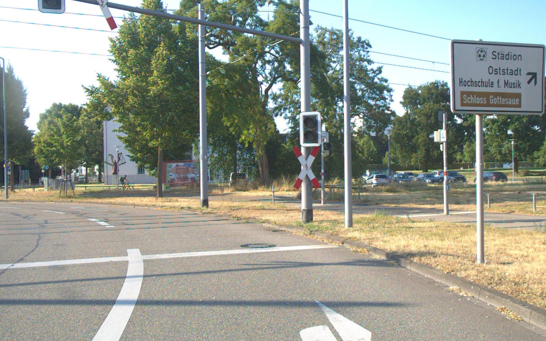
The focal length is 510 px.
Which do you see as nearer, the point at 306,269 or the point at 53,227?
the point at 306,269

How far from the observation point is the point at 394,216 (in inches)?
695

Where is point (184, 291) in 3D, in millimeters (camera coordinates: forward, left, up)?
(6893, 1185, -1535)

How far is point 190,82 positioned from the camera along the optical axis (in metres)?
27.5

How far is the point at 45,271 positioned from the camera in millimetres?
8471

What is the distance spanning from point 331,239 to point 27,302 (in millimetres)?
6774

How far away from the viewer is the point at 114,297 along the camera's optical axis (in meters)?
6.63

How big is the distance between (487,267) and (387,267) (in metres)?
1.56

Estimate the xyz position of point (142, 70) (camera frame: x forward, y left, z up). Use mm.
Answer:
(27653, 6978, 5064)

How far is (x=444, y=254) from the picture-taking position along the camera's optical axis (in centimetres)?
875

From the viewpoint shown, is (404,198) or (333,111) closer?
(404,198)

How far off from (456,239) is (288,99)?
33.4 meters

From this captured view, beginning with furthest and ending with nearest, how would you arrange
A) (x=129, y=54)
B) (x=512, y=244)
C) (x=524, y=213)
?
(x=129, y=54)
(x=524, y=213)
(x=512, y=244)

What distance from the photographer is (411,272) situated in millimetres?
7929

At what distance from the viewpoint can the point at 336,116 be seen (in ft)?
134

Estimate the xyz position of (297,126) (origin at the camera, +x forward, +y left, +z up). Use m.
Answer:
(42.06, -2.04, 3.44)

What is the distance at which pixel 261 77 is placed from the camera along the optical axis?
3481 centimetres

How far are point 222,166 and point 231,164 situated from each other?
1.27m

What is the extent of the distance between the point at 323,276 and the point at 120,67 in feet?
74.4

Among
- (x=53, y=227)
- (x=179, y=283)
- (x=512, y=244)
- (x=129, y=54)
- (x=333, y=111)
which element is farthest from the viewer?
(x=333, y=111)

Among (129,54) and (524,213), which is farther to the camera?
(129,54)

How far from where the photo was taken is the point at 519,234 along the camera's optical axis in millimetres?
11226

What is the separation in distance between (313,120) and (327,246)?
3144cm
